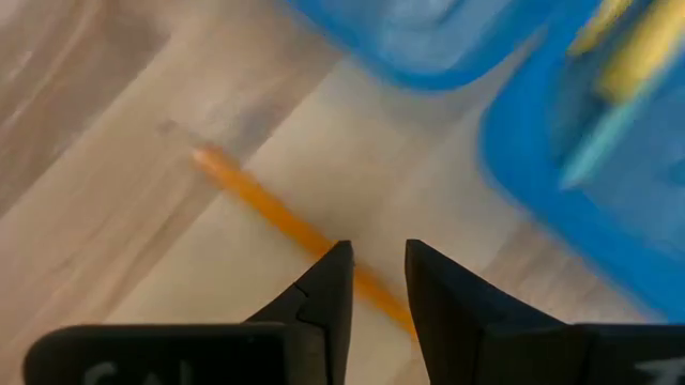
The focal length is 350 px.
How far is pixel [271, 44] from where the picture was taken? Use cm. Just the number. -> 12.0
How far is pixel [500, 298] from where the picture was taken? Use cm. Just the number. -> 6.7
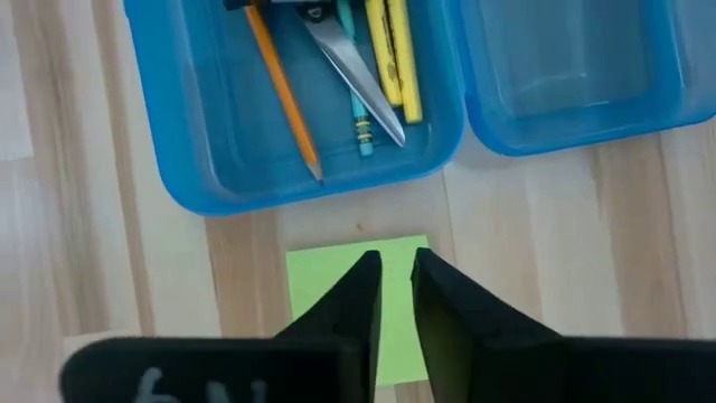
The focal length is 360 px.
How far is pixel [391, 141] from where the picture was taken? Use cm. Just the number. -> 19.2
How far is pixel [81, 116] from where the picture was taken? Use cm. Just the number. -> 19.8
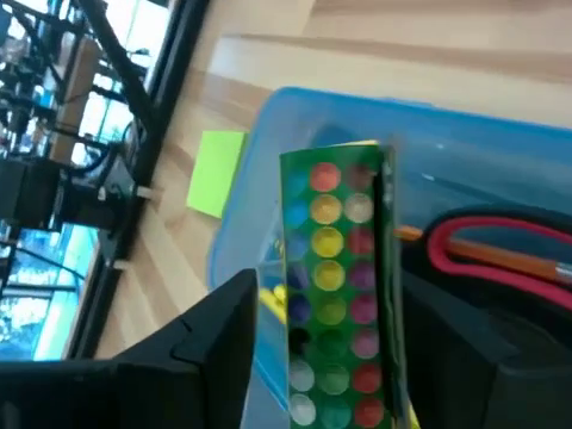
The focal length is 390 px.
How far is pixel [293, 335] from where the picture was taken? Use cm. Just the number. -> 8.6
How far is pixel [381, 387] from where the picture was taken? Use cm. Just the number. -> 8.4
